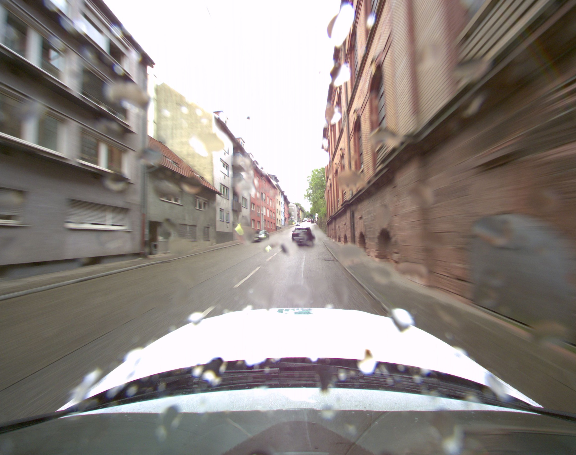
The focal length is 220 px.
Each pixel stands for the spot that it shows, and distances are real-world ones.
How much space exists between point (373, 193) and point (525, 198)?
629cm

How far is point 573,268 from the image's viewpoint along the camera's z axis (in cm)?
224

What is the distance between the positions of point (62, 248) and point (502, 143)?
518 inches

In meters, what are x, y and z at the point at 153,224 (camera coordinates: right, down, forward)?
(-9.73, -0.10, 15.19)

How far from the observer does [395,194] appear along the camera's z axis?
20.0ft

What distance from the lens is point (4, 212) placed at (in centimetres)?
697

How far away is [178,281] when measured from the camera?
6.46 meters

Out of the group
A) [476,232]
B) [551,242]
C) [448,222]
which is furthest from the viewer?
[448,222]

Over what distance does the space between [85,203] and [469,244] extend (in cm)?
1360

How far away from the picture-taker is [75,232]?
8886 mm

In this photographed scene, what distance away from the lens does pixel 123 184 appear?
11191 mm

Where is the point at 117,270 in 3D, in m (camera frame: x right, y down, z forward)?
(-7.04, 1.78, 8.71)

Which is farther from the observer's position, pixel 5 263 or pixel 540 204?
pixel 5 263

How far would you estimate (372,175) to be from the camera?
899 centimetres

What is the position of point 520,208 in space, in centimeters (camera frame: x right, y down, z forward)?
(293, -23, 277)

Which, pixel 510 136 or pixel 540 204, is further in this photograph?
pixel 510 136

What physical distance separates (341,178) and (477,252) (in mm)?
14142

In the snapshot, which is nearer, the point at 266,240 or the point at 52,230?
the point at 52,230

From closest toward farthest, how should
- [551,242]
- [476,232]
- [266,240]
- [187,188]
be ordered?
1. [551,242]
2. [476,232]
3. [187,188]
4. [266,240]

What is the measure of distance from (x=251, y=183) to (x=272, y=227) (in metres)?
19.5

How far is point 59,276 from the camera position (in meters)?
7.51

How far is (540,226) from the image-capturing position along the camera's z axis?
2544 mm

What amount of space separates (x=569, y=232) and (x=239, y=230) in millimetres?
28511
